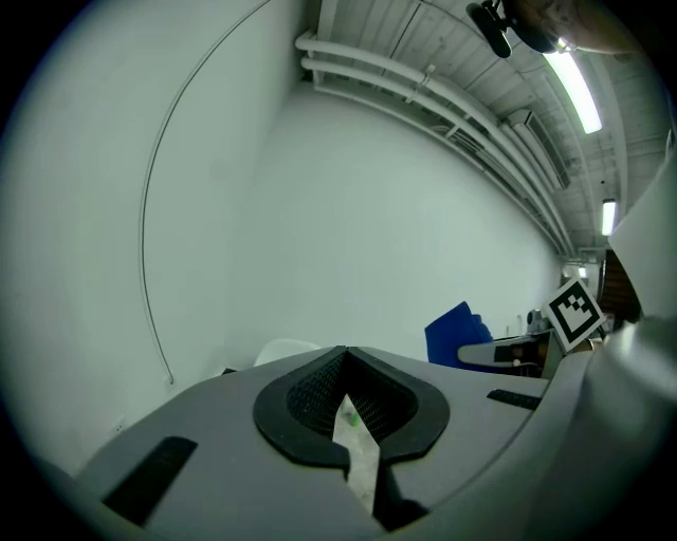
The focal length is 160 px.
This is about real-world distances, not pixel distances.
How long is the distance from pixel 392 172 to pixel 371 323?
1258mm

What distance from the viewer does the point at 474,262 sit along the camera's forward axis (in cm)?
140.9

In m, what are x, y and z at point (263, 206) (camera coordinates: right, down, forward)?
(-0.554, -0.443, 1.017)

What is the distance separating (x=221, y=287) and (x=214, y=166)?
80.2 centimetres

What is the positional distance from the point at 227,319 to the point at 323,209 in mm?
1087

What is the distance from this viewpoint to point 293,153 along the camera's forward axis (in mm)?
1016

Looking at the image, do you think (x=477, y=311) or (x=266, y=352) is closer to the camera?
(x=266, y=352)

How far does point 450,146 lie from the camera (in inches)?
45.48

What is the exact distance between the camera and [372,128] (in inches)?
43.39

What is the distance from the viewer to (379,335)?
126.0 centimetres

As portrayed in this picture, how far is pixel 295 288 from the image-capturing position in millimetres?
1110

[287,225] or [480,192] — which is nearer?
[287,225]

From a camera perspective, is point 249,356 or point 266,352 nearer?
point 266,352

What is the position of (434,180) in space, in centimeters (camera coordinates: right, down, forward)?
(84.8, -82.5, 124.4)

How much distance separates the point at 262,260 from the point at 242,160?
72.8 cm

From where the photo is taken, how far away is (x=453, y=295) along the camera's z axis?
137.8 cm

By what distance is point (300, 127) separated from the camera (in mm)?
998
